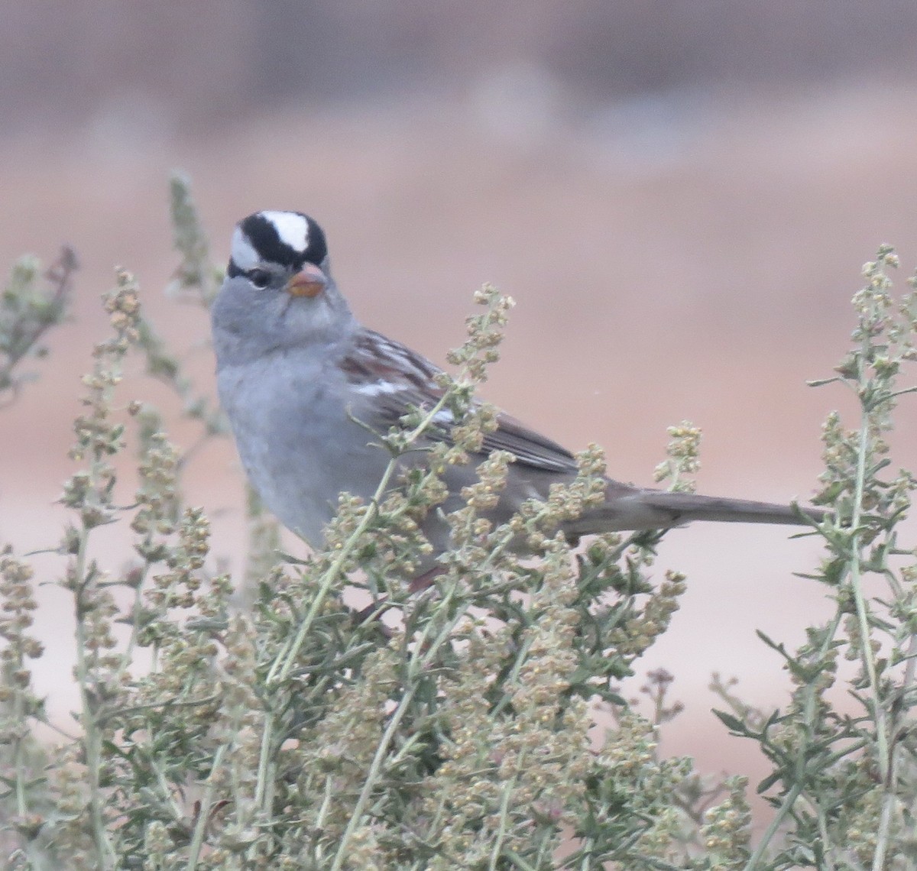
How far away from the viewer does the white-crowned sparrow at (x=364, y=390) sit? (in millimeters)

Approximately 627 mm

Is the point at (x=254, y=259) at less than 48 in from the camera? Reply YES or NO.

YES

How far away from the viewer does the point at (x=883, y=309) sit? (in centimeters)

Approximately 41.9 cm

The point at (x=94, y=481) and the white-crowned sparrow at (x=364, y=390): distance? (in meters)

Approximately 0.228 m

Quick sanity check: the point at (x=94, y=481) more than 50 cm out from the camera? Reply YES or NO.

NO

